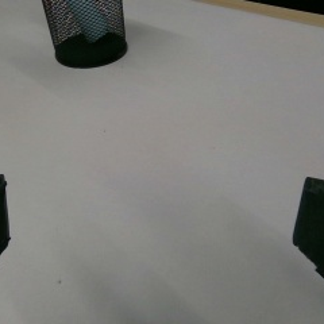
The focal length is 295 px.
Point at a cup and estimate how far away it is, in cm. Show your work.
Position in the image: (88, 30)
Edges: (51, 34), (124, 34)
Size in pixels = 124 - 51 = 73 px
True size: about 7.6 cm
Depth = focal length * true size / size in pixels = 295 * 7.6 / 73 = 30.7 cm
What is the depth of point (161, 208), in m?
0.179
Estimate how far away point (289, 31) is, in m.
0.329
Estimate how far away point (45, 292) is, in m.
0.150
